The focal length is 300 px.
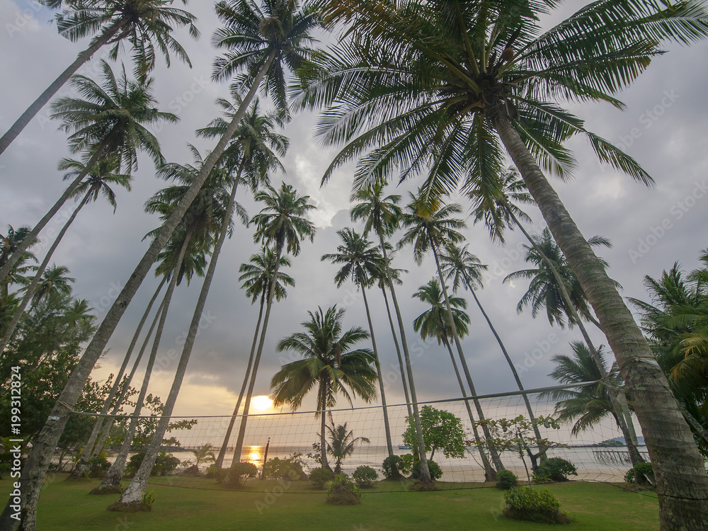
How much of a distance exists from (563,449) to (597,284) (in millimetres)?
15952

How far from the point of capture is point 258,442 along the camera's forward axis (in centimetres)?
1116

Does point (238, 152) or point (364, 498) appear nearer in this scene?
point (364, 498)

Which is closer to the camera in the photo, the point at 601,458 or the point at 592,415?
the point at 601,458

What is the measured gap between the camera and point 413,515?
8.13 meters

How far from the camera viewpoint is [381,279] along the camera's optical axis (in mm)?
20750

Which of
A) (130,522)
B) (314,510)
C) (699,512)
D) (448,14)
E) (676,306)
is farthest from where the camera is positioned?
(676,306)

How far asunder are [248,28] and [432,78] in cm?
1033

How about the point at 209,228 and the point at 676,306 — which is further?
the point at 209,228

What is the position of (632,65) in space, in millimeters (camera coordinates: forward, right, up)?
(4906, 4556, 3271)

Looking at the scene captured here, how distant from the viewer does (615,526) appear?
6543 mm

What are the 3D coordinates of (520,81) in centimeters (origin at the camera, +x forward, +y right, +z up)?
(554, 308, 339)

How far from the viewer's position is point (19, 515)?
179 inches

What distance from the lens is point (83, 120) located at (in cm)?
1201

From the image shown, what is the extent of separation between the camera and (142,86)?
42.7ft

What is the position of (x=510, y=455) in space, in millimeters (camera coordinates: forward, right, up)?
(14492, 7541, -9183)

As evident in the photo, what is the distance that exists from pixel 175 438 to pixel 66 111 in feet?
47.3

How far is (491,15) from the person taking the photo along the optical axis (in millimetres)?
5031

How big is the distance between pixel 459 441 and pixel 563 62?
17.7 metres

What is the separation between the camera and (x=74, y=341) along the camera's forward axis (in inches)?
860

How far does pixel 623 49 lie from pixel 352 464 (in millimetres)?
18267

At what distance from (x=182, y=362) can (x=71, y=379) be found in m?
4.35

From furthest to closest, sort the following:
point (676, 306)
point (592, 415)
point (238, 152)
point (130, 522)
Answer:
1. point (592, 415)
2. point (238, 152)
3. point (676, 306)
4. point (130, 522)
